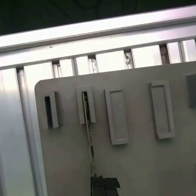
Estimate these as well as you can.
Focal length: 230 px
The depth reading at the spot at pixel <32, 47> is 252 millimetres.
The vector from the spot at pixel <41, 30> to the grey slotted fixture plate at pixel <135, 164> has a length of 177 millimetres.
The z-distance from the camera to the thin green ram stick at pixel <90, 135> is 242 millimetres.
